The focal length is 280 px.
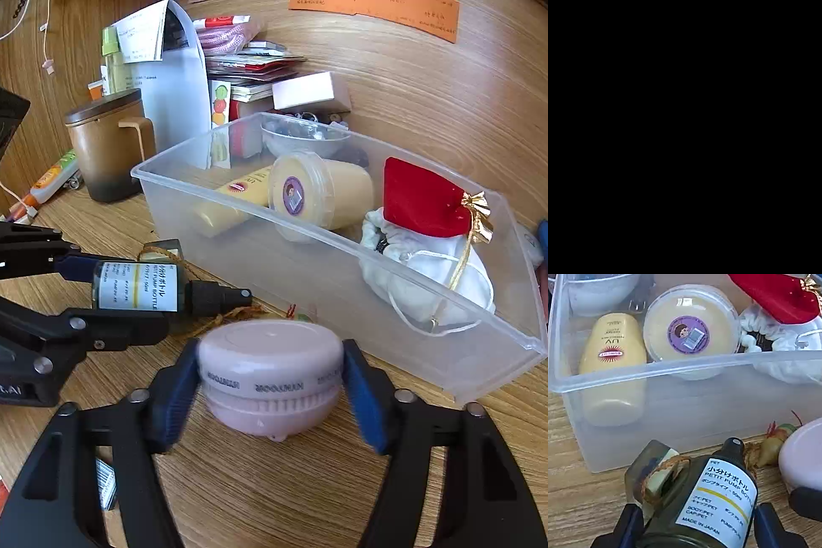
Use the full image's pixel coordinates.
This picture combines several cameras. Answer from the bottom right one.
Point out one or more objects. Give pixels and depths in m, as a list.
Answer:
- small twine-tied block (656, 474): 0.119 m
- bin (700, 406): 0.135 m
- dark green pump bottle (718, 510): 0.095 m

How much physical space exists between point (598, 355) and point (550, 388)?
0.092 metres

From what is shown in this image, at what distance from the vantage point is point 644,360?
0.631 feet

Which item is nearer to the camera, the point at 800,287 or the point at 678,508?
the point at 678,508

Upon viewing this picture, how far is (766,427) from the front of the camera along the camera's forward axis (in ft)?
0.593

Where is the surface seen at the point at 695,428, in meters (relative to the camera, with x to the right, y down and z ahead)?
(0.006, 0.009, 0.150)

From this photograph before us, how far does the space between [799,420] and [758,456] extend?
5.1 cm

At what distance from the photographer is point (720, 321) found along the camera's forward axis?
0.580 ft

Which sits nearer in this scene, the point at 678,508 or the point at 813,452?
the point at 678,508

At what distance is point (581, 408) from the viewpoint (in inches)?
4.24

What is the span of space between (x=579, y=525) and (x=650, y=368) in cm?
9.0

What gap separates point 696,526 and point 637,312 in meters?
0.223

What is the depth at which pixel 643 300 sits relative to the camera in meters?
0.249

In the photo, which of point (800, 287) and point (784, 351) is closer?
point (784, 351)

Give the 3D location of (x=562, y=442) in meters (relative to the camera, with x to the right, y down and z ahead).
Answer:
(-0.078, 0.018, 0.161)

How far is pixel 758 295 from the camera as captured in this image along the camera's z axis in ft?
0.666

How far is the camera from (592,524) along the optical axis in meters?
0.130

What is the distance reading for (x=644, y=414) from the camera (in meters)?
0.126
